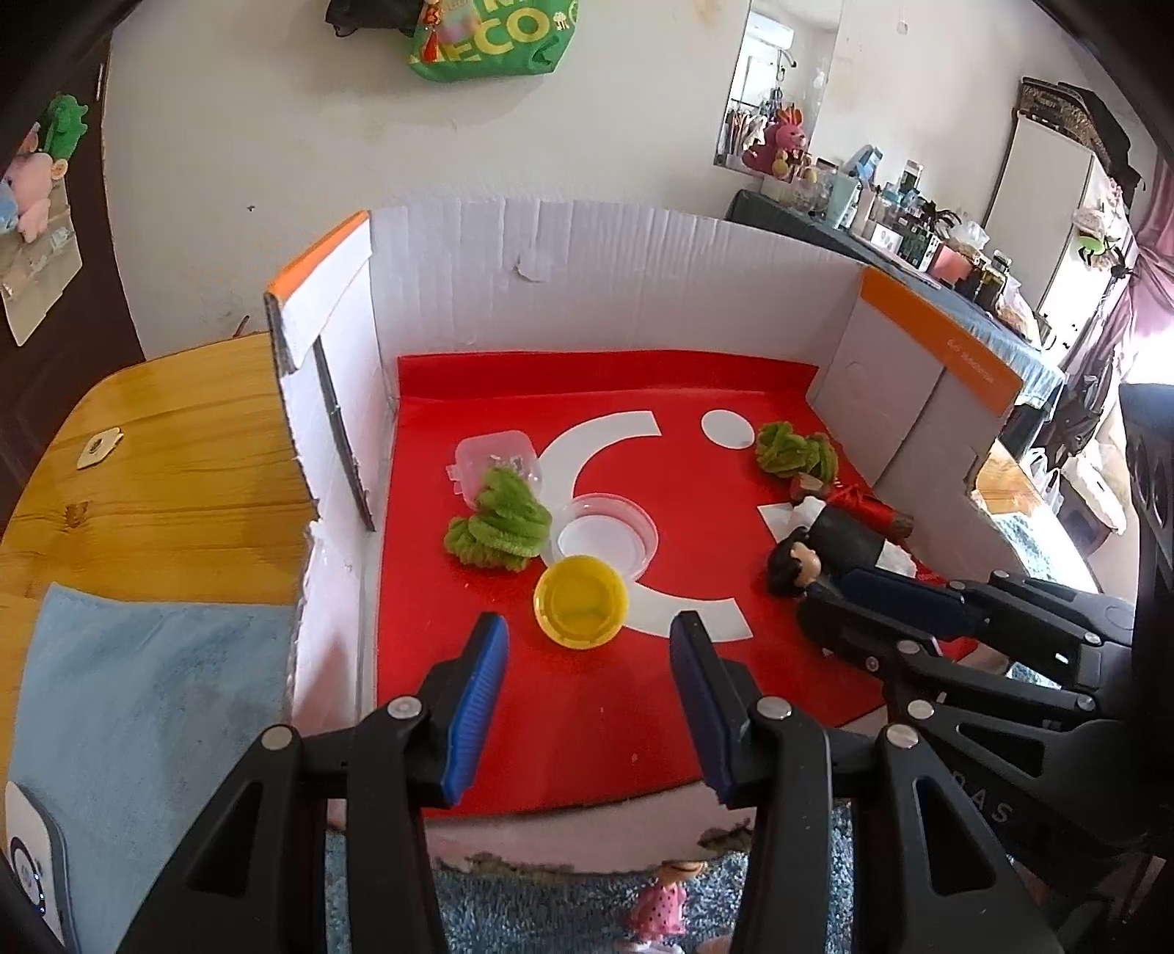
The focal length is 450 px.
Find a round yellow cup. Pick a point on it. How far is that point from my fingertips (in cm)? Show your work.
Where the fingertips would meet: at (587, 626), depth ≈ 13.1 cm
Round yellow cup: at (580, 597), depth ≈ 14.6 cm
Ahead = object depth - fingertip depth = 14.6 - 13.1 = 1.5 cm
Right of the fingertips ≈ -0.2 cm
Down from the fingertips ≈ -0.6 cm
Total distance = sqrt(ahead^2 + right^2 + down^2) = sqrt(1.5^2 + (-0.2)^2 + (-0.6)^2) = 1.6 cm
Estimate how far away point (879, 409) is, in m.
0.22
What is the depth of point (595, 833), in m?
0.10
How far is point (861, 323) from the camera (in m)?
0.22
